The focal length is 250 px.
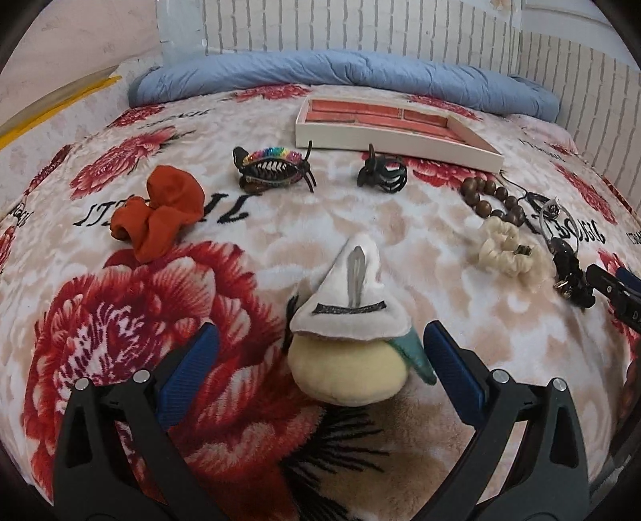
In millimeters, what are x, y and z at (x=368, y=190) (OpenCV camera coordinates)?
(50, -68, 251)

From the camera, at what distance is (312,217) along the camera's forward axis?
8.46 inches

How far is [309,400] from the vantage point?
4.23 inches

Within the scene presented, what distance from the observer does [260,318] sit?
14.1cm

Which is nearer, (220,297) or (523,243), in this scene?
(220,297)

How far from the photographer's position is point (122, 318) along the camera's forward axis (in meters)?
0.12

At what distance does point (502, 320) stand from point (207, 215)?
259 mm

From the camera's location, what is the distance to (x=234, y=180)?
0.842 feet

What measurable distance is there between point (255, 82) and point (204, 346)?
3.083 feet

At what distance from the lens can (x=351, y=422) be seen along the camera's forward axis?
100 mm

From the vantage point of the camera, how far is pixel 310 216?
0.705 feet

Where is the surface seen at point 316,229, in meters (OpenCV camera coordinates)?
(-0.003, -0.022, 0.204)

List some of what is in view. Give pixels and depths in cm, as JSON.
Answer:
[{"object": "white felt hat", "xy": [344, 321], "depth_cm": 9.6}]

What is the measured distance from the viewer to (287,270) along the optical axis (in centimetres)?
17.2

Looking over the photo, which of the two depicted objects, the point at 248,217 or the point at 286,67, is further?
the point at 286,67

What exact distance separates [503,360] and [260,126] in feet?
1.48

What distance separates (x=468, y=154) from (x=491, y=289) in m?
0.24

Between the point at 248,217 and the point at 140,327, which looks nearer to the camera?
the point at 140,327
